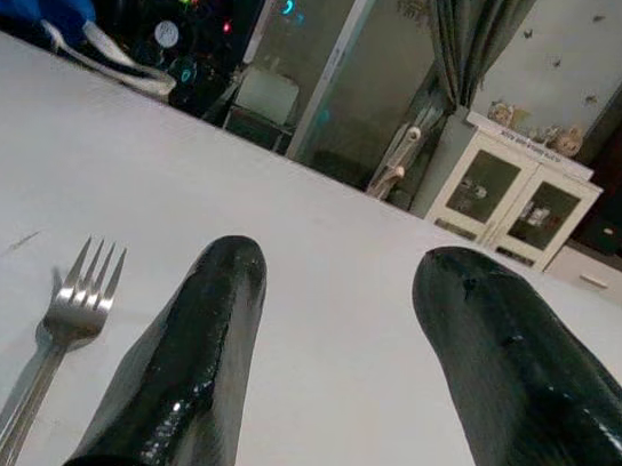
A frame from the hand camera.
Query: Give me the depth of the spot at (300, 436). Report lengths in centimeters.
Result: I'd say 21.3 centimeters.
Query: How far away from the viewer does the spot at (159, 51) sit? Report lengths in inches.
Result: Approximately 36.0 inches.
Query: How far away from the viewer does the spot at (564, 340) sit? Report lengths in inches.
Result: It's about 2.7 inches away.
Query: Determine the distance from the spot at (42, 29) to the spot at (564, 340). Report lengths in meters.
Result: Estimated: 0.804 meters.
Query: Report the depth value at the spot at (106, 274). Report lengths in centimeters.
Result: The spot at (106, 274) sits about 25.3 centimeters away.
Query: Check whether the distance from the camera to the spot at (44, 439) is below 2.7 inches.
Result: no
